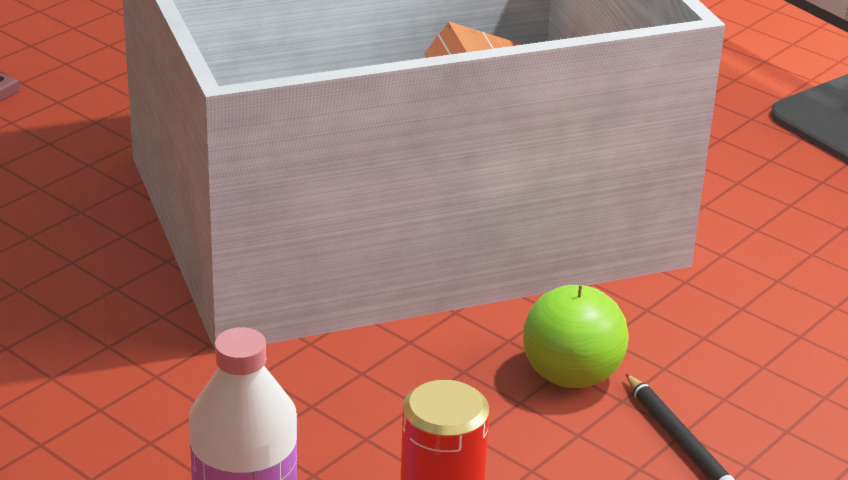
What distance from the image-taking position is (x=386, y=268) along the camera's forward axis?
4.482 ft

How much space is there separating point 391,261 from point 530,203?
11.7cm

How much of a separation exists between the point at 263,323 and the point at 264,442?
290 millimetres

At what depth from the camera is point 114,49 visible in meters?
1.758

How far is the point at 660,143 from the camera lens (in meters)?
1.392

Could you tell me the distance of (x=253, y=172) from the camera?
50.36 inches

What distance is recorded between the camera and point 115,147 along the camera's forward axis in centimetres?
160.2

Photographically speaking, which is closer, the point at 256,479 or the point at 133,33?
the point at 256,479

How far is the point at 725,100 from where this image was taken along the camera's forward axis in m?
1.712

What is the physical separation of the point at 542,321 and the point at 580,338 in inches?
1.25

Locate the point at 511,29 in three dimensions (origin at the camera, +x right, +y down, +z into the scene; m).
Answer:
(0.080, -0.192, 1.637)

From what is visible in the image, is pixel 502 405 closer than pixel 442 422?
No

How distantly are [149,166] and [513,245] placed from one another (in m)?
0.328

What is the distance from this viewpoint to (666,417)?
50.70 inches

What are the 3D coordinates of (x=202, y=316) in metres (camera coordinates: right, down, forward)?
(-0.171, 0.059, 1.383)

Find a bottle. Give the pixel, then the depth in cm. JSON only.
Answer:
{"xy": [242, 416], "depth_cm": 106.6}

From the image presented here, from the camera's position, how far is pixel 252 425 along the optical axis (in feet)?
3.503

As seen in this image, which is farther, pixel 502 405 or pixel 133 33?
pixel 133 33
